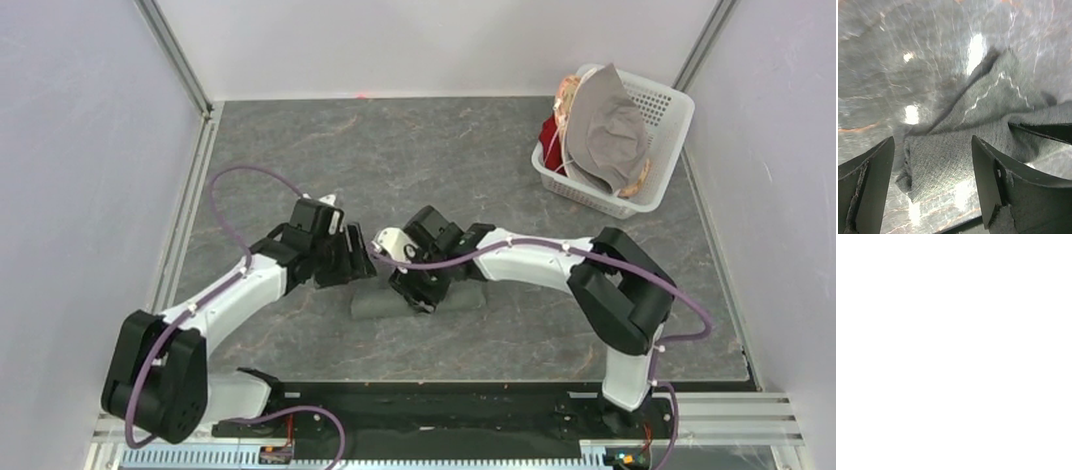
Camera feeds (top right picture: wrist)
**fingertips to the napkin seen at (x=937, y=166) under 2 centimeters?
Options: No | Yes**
No

